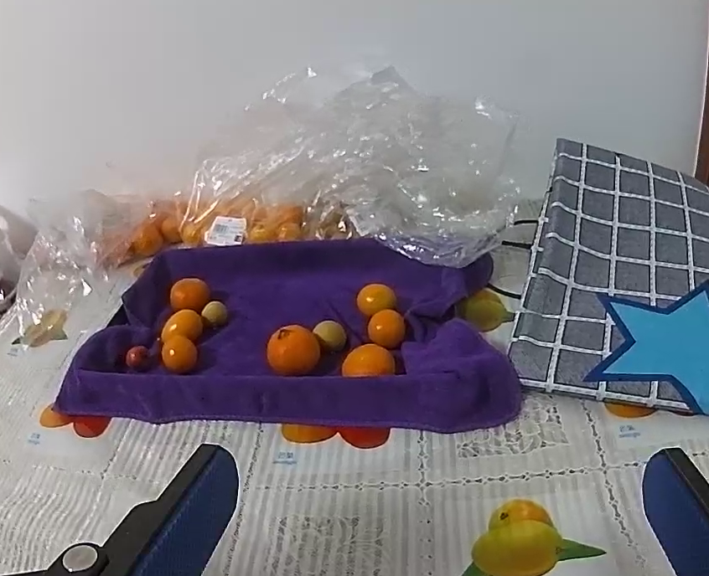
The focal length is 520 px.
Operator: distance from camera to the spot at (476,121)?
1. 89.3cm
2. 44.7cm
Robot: 2
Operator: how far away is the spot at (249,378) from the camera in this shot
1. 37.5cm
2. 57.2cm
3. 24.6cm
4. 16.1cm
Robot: 1
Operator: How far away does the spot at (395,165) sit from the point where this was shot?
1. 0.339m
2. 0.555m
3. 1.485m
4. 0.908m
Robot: 2
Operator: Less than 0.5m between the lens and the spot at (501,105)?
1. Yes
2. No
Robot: 2
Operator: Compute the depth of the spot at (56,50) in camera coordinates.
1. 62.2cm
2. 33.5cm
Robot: 1
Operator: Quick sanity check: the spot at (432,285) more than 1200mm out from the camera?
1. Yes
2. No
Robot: 2
